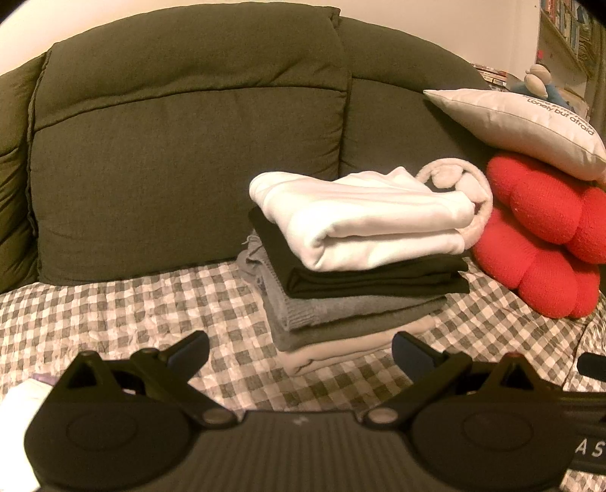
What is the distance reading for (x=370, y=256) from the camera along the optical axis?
0.699 feet

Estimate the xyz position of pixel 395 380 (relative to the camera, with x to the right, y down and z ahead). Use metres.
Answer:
(0.111, 0.129, 0.295)

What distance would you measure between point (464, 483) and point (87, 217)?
47.3cm

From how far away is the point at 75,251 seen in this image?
33.9 cm

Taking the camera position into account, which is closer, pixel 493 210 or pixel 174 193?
pixel 174 193

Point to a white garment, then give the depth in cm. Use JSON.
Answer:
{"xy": [364, 227], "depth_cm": 19.7}

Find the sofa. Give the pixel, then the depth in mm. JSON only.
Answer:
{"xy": [182, 159], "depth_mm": 358}

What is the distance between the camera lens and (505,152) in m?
0.401

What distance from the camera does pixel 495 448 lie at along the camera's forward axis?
3.9 cm

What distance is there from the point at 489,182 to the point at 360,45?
0.366 m

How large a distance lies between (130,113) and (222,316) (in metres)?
0.340

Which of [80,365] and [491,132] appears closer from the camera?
[80,365]

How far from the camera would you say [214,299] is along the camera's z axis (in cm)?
37.0

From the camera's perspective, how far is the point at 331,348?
0.275 metres

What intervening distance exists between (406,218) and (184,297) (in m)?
0.304

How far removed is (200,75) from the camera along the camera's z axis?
1.134 ft

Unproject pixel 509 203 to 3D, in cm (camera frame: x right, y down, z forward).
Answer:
(37.3, -11.4, 39.0)

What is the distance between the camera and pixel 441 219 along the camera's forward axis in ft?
0.710

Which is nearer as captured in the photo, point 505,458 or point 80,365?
point 505,458
